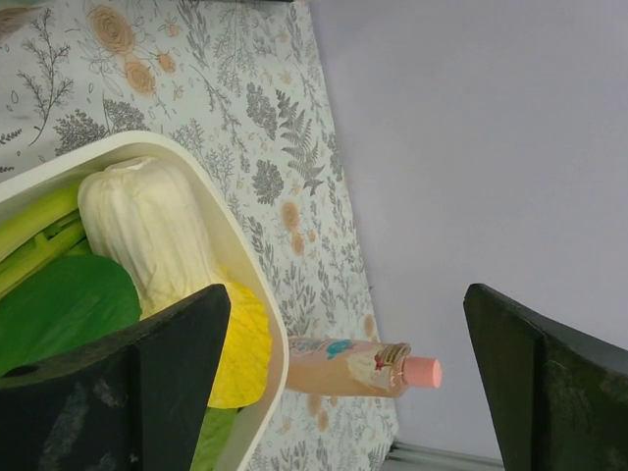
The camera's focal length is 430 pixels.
Depth to the spot at (85,69), please.
Answer: 35.8 cm.
Depth to the spot at (97,447), please.
Answer: 7.6 cm.
Depth to the spot at (281,338), please.
Answer: 42.0 cm.
Depth to the spot at (289,120), please.
Answer: 59.8 cm.
